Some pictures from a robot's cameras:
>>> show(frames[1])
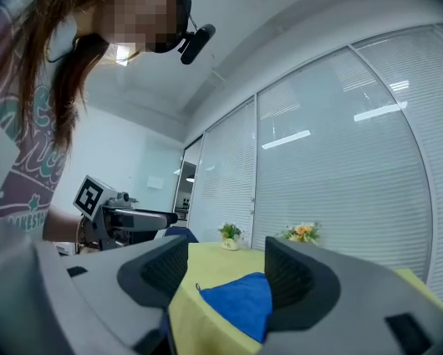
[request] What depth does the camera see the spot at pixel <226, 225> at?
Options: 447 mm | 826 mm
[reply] 826 mm
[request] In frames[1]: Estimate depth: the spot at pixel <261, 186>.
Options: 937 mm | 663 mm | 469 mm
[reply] 937 mm
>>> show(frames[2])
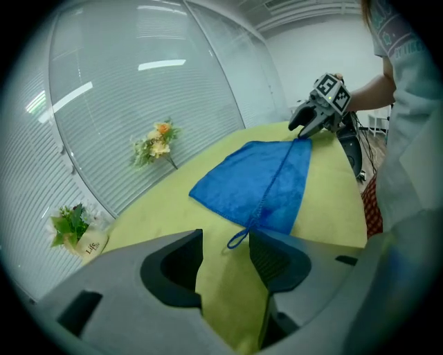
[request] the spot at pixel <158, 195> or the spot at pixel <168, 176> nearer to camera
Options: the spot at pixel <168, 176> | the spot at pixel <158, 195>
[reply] the spot at pixel <158, 195>
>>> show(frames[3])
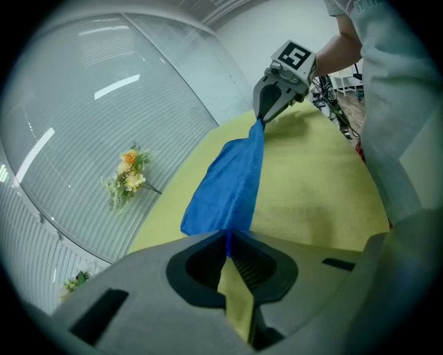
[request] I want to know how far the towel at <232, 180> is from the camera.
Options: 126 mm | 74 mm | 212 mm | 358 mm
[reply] 212 mm
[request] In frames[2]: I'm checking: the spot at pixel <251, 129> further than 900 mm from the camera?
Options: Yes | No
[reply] No
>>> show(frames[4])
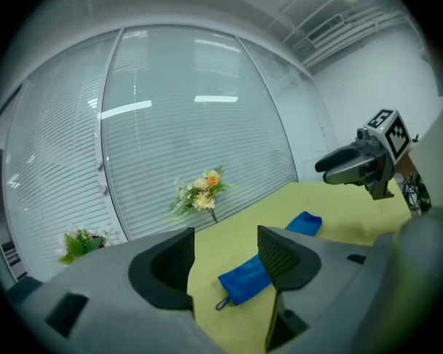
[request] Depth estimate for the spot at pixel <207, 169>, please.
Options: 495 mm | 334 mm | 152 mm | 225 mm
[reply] 495 mm
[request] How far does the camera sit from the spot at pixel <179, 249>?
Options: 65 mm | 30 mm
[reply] 65 mm
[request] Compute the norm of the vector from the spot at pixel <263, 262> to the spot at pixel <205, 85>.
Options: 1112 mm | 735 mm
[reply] 735 mm
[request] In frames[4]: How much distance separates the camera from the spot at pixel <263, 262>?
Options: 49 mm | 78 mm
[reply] 78 mm
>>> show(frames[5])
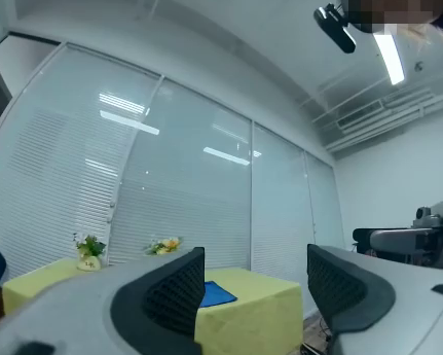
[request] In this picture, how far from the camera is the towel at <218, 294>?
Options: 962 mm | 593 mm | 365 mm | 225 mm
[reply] 593 mm
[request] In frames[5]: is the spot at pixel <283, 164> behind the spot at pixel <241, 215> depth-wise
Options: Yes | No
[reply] Yes
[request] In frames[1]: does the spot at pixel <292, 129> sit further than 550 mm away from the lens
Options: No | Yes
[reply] Yes
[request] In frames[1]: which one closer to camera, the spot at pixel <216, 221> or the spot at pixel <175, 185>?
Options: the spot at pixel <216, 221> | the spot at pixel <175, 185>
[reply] the spot at pixel <216, 221>
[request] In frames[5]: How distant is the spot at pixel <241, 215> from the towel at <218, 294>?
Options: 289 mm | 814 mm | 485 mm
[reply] 814 mm
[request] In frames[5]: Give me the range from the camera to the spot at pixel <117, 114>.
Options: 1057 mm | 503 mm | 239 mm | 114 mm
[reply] 1057 mm
